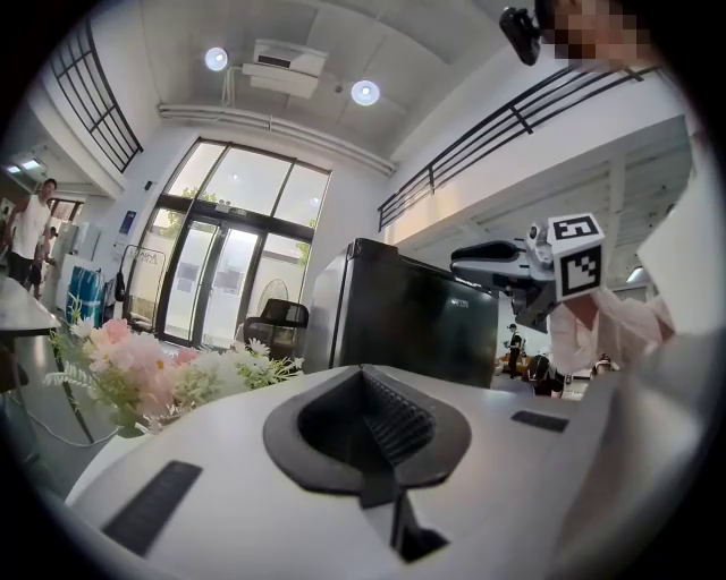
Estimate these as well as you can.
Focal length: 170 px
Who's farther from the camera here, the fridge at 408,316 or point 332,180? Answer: point 332,180
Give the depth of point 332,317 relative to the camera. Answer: 0.26 metres
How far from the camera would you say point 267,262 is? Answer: 3.06 metres
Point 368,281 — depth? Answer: 0.23 metres
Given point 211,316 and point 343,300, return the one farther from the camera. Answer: point 211,316
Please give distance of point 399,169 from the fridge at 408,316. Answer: 4.52 metres
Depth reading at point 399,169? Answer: 3.66 metres
